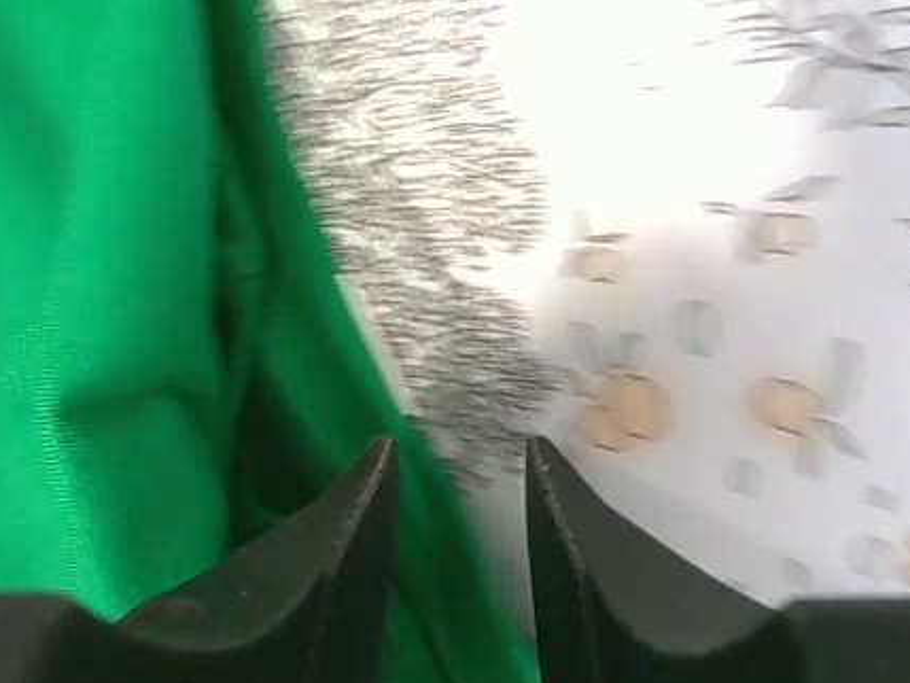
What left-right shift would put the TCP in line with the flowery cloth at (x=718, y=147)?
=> 3.7 cm right
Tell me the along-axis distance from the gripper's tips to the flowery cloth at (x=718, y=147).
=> approximately 1.7 cm
